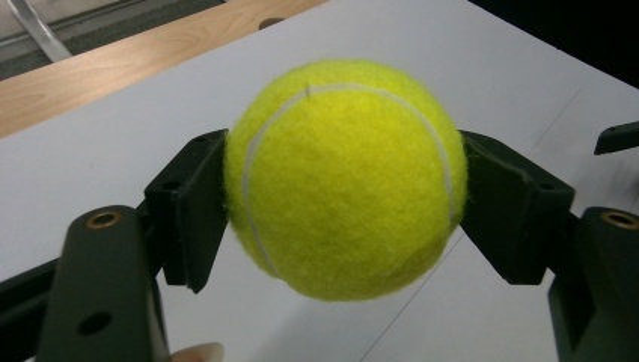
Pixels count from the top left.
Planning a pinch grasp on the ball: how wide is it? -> 68 millimeters.
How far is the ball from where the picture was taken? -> 77 millimeters.
